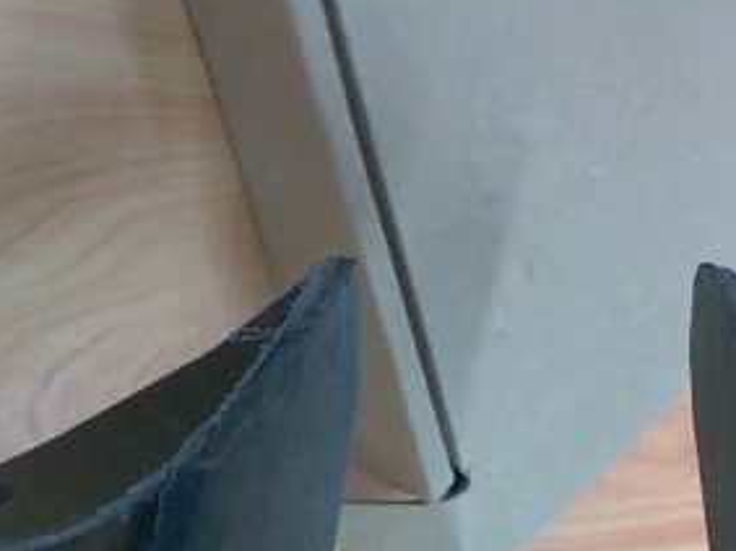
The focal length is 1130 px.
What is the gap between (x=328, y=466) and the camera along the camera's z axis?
130 millimetres

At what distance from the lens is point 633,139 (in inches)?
8.11

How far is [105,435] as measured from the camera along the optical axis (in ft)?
0.31

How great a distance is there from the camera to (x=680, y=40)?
0.21 m

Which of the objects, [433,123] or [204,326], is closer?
[433,123]

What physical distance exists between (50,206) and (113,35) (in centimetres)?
2.7

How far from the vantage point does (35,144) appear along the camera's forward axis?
16.8 centimetres

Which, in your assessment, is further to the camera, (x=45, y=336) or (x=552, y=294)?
(x=552, y=294)

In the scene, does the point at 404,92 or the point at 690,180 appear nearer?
the point at 404,92

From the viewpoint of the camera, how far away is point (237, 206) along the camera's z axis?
193 mm

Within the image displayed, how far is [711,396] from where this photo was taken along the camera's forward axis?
0.13 meters

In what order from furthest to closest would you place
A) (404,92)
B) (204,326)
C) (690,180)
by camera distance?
(690,180) → (204,326) → (404,92)

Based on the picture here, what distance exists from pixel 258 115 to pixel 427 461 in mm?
62

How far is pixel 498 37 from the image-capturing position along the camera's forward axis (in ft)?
0.58

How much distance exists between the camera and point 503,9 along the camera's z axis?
0.18 metres

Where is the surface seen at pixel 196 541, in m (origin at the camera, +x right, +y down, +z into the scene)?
(-0.011, 0.018, 0.082)

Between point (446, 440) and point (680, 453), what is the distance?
132 mm

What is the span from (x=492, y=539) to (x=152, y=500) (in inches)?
5.21

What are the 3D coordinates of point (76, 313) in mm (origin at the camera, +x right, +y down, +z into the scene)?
(-43, 5, 178)

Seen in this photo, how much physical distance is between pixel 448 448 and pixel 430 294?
0.093 feet

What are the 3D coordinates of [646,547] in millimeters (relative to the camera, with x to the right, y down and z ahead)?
(74, 71, 297)

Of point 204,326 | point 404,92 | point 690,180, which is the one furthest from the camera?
point 690,180
